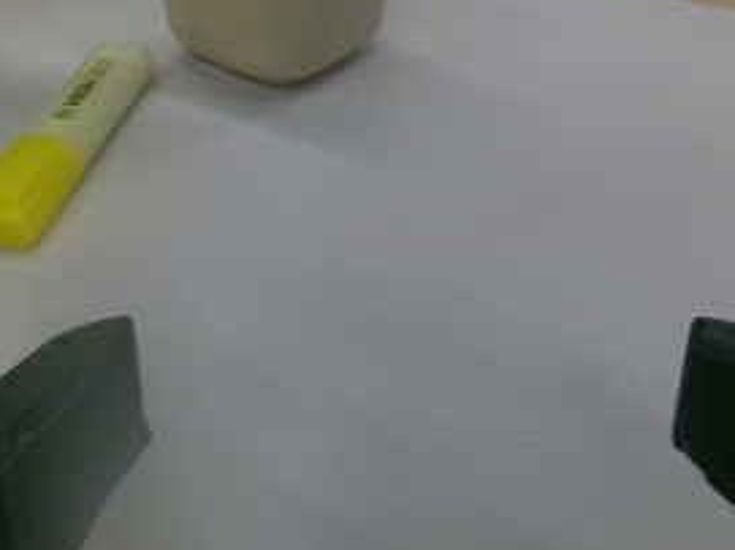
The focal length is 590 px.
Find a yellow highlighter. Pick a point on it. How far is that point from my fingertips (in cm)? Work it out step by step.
Where the fingertips would meet: at (401, 334), depth: about 11.2 cm
Yellow highlighter: at (6, 212), depth: about 17.1 cm
Forward = object depth - fingertip depth = 17.1 - 11.2 = 5.9 cm
Right of the fingertips: about -11.0 cm
Down from the fingertips: about -3.2 cm
Distance = sqrt(forward^2 + right^2 + down^2) = sqrt(5.9^2 + (-11.0)^2 + (-3.2)^2) = 12.9 cm
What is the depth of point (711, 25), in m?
0.32
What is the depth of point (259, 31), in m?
0.23
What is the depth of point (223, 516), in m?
0.12
